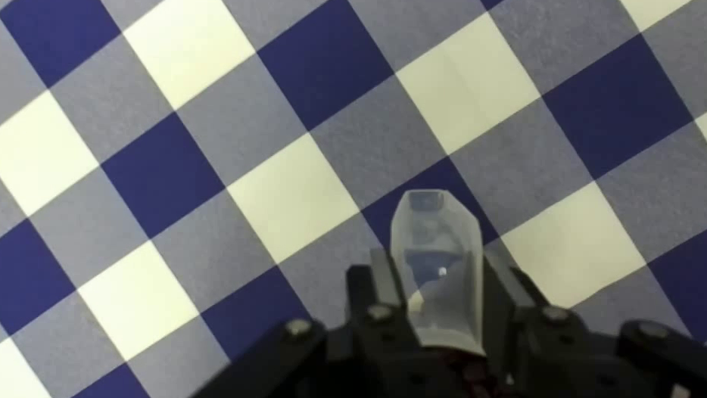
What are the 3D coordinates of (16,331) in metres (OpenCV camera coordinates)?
(-0.162, 0.063, 0.257)

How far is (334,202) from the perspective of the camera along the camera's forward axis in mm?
240

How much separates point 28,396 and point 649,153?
0.299 metres

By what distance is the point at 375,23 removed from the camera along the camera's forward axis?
0.765ft

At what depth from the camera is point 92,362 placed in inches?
10.02

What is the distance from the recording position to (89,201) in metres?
0.249

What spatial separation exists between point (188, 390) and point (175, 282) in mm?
52

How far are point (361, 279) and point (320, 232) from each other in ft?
0.303

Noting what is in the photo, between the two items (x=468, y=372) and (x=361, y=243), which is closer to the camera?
(x=468, y=372)

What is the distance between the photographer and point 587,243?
23.2cm

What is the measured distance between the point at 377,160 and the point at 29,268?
171 mm

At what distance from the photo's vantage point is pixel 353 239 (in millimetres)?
240

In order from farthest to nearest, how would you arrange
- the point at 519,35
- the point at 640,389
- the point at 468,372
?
the point at 519,35 > the point at 468,372 > the point at 640,389

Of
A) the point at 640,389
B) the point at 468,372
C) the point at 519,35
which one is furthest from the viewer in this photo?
the point at 519,35

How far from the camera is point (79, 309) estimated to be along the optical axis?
0.253 meters

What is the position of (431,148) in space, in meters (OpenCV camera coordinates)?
(0.032, -0.021, 0.235)

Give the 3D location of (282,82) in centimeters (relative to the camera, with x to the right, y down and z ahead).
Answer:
(-3.0, -4.9, 23.8)

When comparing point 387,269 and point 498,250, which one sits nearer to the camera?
point 387,269

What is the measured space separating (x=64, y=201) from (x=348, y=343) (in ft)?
0.618

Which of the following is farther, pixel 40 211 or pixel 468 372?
pixel 40 211

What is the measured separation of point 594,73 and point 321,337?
0.564 ft

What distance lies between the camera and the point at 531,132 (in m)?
0.231

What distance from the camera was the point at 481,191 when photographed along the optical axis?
9.22 inches
